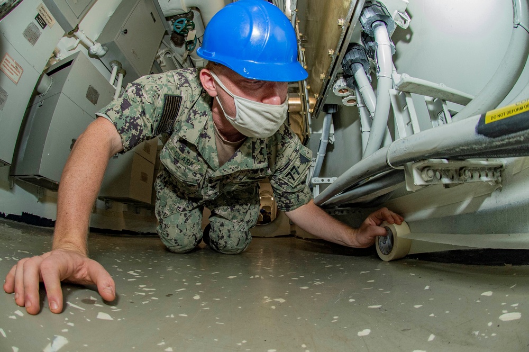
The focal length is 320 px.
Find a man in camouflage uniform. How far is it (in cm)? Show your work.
Location: (202, 163)
Edges: (125, 92), (286, 211)
Span in the image = √((286 - 125)² + (211 - 92)²) = 200 px
True span ≈ 61.3 cm
Distance = focal length · true span / span in the image = 320 · 61.3 / 200 = 98.1 cm
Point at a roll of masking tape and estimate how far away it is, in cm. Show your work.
Location: (393, 242)
Edges: (385, 261), (402, 221)
Span in the image = √((402 - 385)² + (261 - 221)²) = 43 px
True span ≈ 11.1 cm
Distance = focal length · true span / span in the image = 320 · 11.1 / 43 = 82.6 cm
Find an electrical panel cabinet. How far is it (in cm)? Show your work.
Location: (59, 119)
Edges: (26, 181), (90, 62)
Span in the image = √((90 - 26)² + (181 - 62)²) = 135 px
True span ≈ 54.3 cm
Distance = focal length · true span / span in the image = 320 · 54.3 / 135 = 128.7 cm
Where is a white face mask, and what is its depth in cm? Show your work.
Location: (254, 115)
Edges: (216, 97), (280, 126)
Span in the image = √((280 - 216)² + (126 - 97)²) = 70 px
True span ≈ 16.9 cm
Distance = focal length · true span / span in the image = 320 · 16.9 / 70 = 77.3 cm
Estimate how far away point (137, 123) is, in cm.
76.3
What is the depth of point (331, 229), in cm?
97.6
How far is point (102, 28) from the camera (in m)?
1.680
